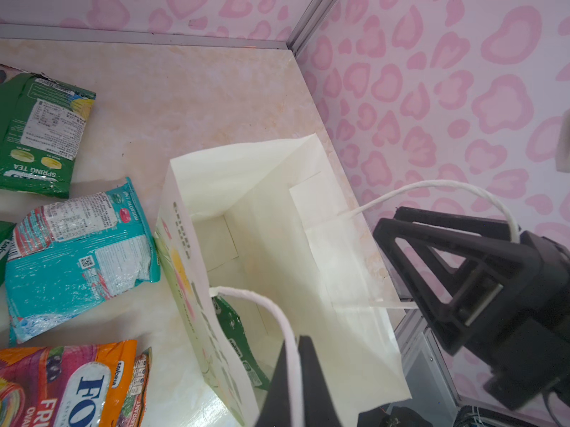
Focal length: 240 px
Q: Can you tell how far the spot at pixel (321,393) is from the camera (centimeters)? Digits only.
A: 6
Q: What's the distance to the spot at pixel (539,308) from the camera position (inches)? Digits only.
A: 4
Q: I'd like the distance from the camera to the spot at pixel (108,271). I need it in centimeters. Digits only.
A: 30
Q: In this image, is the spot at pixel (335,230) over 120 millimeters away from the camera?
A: Yes.
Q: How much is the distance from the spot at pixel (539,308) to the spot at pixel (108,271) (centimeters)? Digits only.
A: 38
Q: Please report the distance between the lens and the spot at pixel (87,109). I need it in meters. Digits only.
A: 0.34
